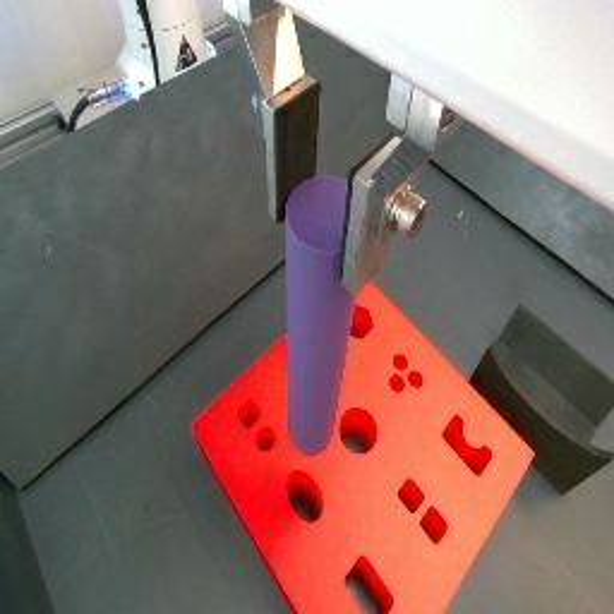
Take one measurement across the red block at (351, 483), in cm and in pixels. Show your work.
Physical size ≈ 23.0 cm
Endpoints: (267, 563), (464, 378)
Size in the image = √((464 - 267)² + (563 - 378)²) = 270 px
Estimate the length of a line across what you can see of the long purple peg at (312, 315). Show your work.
Physical size ≈ 3.0 cm
Endpoints: (289, 315), (351, 315)
Size in the image = 351 - 289 = 62 px
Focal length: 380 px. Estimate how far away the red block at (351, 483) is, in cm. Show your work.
Depth = focal length · physical size / size in the image = 380 · 23.0 / 270 = 32.4 cm
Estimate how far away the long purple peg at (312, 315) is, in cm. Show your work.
Depth = focal length · physical size / size in the image = 380 · 3.0 / 62 = 18.4 cm
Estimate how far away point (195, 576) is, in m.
0.337
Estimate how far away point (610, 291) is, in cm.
48.2
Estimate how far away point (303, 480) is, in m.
0.344
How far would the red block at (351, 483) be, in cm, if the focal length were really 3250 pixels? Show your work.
Depth = focal length · physical size / size in the image = 3250 · 23.0 / 270 = 276.9 cm
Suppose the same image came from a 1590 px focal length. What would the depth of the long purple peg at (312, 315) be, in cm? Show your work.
Depth = focal length · physical size / size in the image = 1590 · 3.0 / 62 = 76.9 cm
